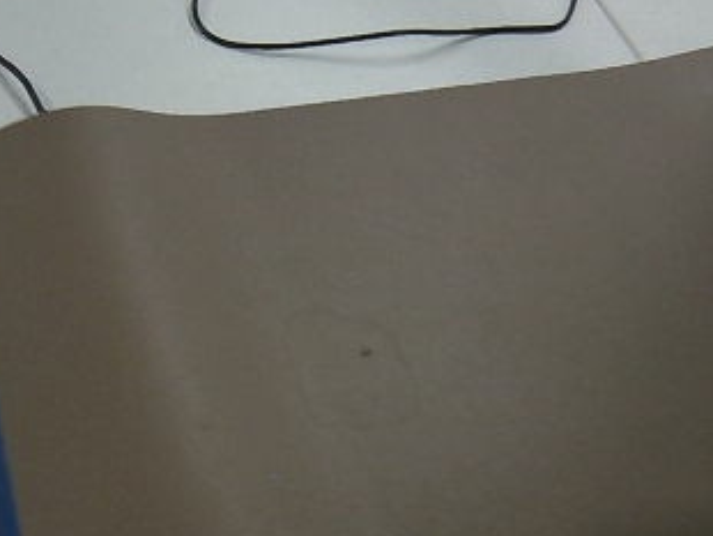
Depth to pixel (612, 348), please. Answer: About 36.9 centimetres.
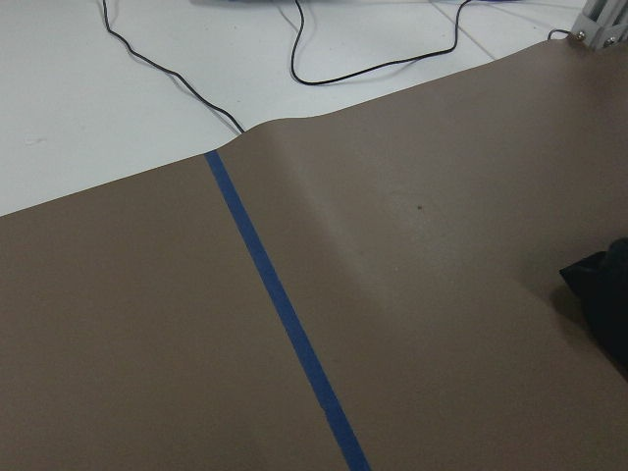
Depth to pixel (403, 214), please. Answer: About 32.8 centimetres.
